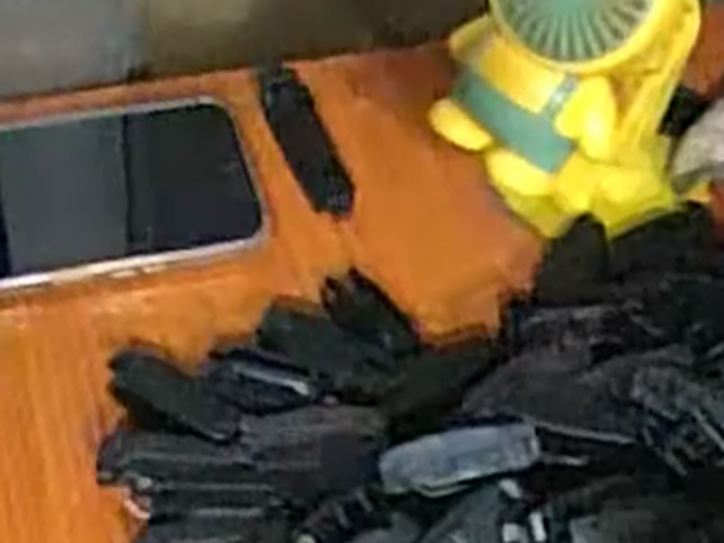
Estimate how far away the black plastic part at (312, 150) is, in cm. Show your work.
Opposite edges: (270, 68), (341, 218)
Physical size ≈ 6.5 cm
Apparent size = √((341 − 270)² + (218 − 68)²) = 166 px
Focal length ≈ 1430 px
Distance = focal length × physical size ÷ apparent size = 1430 × 6.5 ÷ 166 = 56.0 cm
